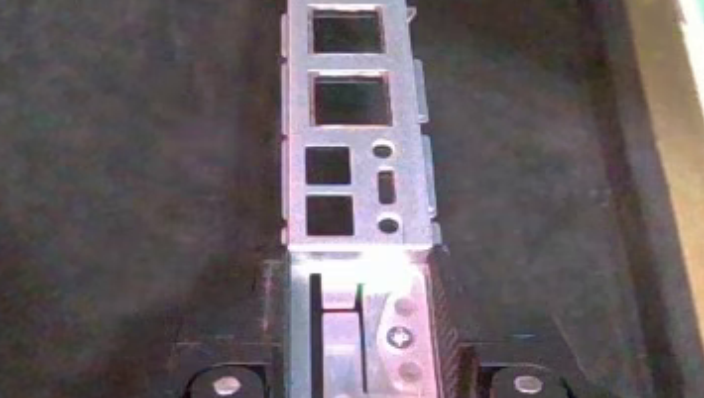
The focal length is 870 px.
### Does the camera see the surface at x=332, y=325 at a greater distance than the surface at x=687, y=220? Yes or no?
No

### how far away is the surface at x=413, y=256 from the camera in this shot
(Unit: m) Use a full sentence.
The camera sees the surface at x=413, y=256 at a depth of 0.165 metres.

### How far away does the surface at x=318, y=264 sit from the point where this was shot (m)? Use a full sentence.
The camera's distance to the surface at x=318, y=264 comes out to 0.163 metres.

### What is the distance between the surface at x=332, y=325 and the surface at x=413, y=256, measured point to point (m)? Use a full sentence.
From the surface at x=332, y=325 to the surface at x=413, y=256 it is 0.021 metres.

